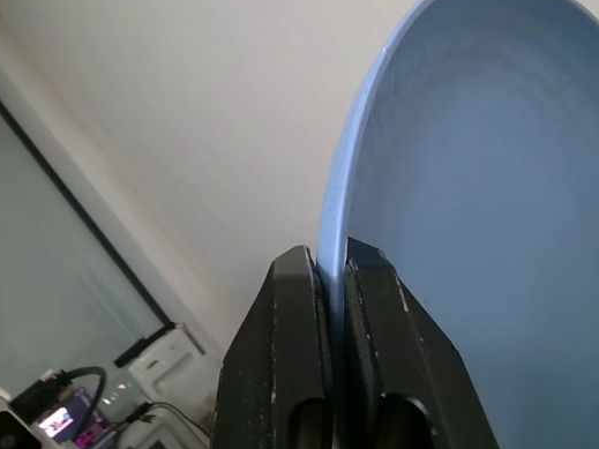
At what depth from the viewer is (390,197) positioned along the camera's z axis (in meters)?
0.13

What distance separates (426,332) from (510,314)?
0.10 meters

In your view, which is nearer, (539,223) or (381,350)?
(381,350)

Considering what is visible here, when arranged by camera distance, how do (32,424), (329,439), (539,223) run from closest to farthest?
(329,439) < (539,223) < (32,424)

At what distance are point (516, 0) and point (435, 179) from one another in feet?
0.19

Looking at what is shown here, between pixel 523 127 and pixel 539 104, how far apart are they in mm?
11

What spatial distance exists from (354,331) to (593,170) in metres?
0.15

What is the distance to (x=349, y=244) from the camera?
0.274ft

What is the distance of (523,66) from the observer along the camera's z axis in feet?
0.50

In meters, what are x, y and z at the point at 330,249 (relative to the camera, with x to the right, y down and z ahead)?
(0.005, 0.004, 0.081)

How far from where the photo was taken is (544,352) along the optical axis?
16.0 centimetres

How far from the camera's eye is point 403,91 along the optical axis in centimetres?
12.4

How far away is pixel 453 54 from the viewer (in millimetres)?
133

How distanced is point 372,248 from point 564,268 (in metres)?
0.12

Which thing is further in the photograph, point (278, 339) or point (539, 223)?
point (539, 223)

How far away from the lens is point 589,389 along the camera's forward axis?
16.2cm

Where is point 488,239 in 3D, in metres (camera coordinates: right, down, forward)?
(0.062, 0.005, 0.151)

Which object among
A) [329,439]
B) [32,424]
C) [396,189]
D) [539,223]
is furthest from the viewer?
[32,424]

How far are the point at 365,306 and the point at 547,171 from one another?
128 millimetres

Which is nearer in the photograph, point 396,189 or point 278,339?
point 278,339

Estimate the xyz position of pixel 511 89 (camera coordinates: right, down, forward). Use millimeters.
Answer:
(70, -45, 154)

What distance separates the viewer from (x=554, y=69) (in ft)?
0.53

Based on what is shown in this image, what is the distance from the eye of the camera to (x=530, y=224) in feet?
0.54
